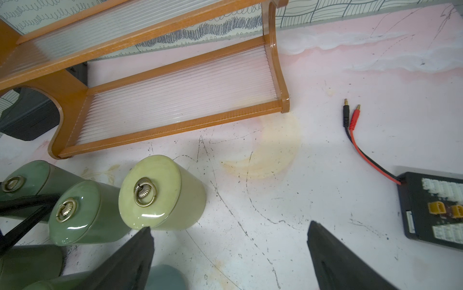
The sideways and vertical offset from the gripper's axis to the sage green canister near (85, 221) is 17.7 cm left and 8.2 cm down.
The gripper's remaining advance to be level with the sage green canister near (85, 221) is 7.3 cm.
